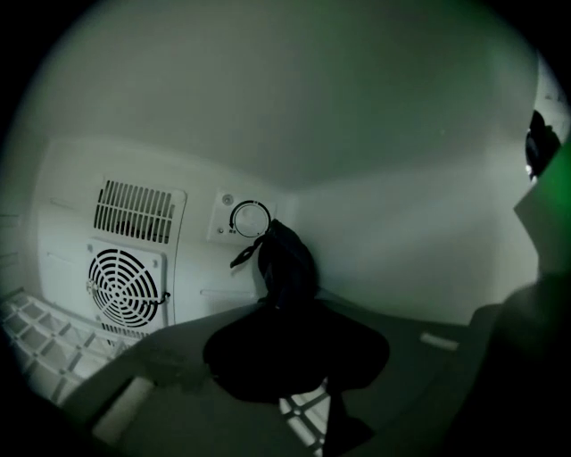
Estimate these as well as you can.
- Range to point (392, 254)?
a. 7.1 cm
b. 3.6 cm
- a. 7.1 cm
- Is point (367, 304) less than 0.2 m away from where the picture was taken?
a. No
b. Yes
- b. Yes
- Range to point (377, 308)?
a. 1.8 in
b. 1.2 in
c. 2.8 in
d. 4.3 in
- c. 2.8 in
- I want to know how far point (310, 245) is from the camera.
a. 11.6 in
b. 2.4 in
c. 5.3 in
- c. 5.3 in
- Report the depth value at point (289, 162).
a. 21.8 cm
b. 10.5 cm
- b. 10.5 cm
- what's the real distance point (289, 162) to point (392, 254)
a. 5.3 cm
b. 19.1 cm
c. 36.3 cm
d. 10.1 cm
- d. 10.1 cm
